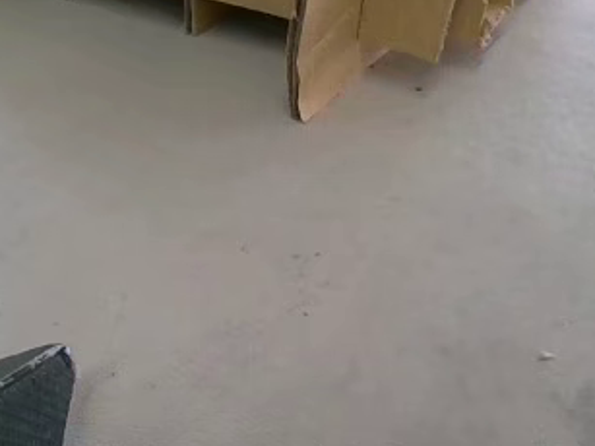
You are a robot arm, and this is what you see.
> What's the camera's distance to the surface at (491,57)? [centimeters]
21.5cm
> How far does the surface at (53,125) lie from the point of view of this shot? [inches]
6.9in
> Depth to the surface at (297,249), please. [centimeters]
14.3cm
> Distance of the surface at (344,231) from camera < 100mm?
no
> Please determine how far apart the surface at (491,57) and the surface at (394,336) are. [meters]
0.115m
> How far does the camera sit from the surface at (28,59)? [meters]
0.202m
